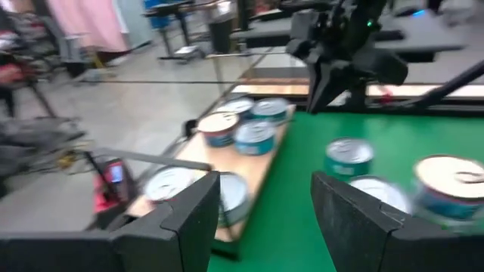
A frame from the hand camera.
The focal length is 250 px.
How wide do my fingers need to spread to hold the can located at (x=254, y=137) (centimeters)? 7.8cm
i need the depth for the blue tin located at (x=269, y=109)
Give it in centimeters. 55.6cm
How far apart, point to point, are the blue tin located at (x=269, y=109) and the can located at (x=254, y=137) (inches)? 4.3in
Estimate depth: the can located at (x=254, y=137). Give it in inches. 18.7in
